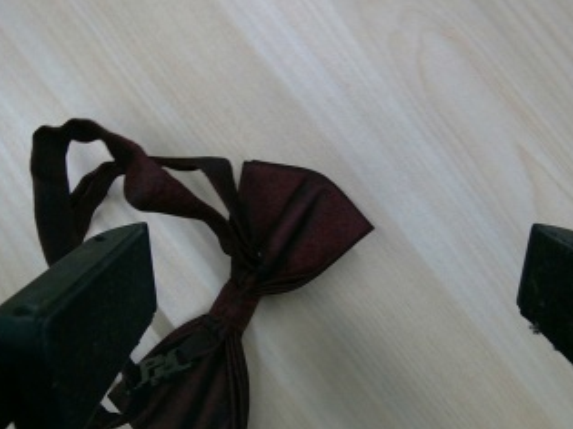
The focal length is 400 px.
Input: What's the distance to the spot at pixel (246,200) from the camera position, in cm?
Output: That's 15.9 cm.
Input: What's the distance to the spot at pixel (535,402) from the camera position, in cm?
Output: That's 16.9 cm.
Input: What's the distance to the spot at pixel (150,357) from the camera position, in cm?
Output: That's 15.2 cm.
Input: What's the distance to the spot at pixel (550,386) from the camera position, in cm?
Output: That's 17.0 cm.
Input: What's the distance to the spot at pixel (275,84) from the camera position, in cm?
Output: That's 17.8 cm.
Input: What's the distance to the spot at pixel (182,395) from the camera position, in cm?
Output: That's 14.8 cm.
